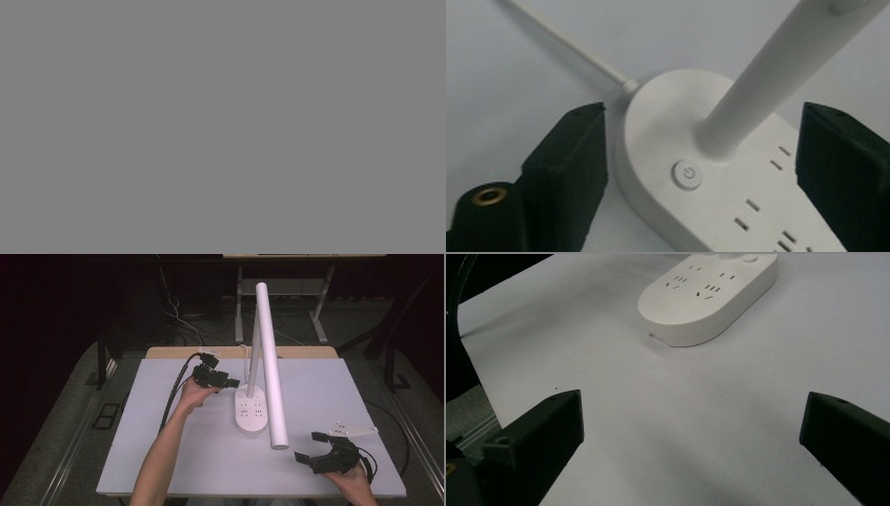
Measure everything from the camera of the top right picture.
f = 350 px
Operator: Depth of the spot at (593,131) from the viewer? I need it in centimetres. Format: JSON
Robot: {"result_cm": 8.8}
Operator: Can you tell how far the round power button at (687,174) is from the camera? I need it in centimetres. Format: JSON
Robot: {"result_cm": 17.5}
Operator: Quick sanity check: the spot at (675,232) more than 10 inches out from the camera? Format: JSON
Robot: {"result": false}
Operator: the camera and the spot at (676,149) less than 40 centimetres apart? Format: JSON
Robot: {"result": true}
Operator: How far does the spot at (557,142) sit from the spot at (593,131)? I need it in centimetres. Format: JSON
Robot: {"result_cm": 1.1}
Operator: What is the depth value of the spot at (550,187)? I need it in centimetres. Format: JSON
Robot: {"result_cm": 6.9}
